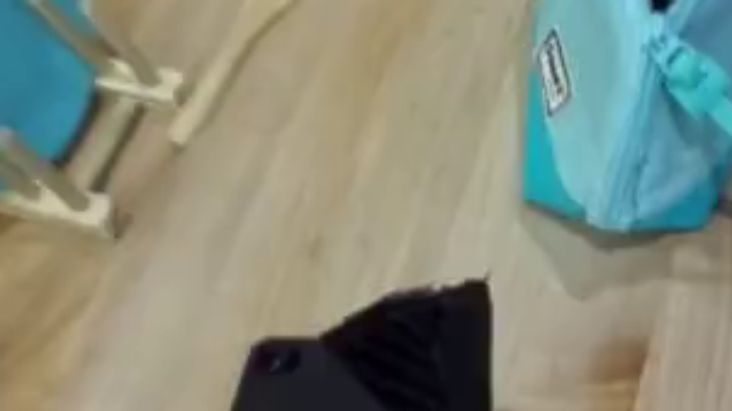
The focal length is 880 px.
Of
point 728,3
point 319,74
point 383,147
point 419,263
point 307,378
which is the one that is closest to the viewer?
point 307,378

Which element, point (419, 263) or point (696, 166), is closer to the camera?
point (696, 166)

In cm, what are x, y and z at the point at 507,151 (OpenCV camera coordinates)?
(6.2, -2.3, 38.4)

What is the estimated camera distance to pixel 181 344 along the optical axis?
381 millimetres

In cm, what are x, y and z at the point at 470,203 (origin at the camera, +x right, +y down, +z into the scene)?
(4.5, -0.1, 37.7)

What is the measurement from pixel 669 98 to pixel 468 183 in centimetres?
11.1

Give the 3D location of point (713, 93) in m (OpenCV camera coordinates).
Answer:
(0.116, -0.038, 0.286)

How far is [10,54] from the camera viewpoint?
0.405 metres

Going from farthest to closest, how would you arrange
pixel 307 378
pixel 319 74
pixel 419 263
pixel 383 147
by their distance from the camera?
1. pixel 319 74
2. pixel 383 147
3. pixel 419 263
4. pixel 307 378

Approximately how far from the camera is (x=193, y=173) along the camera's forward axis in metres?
0.420

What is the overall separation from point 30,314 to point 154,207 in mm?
68

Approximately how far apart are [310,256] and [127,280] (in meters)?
0.081

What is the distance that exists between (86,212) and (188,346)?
76 millimetres

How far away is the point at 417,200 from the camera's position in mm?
385

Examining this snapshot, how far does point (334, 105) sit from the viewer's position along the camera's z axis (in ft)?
1.375

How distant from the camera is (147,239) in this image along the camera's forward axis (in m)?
0.410

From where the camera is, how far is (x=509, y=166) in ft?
1.250

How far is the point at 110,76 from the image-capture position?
1.437ft

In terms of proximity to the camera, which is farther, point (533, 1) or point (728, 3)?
point (533, 1)

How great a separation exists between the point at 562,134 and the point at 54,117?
0.234m

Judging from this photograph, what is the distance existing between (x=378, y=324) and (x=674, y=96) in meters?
0.172

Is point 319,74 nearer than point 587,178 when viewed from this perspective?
No

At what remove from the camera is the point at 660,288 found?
337 mm
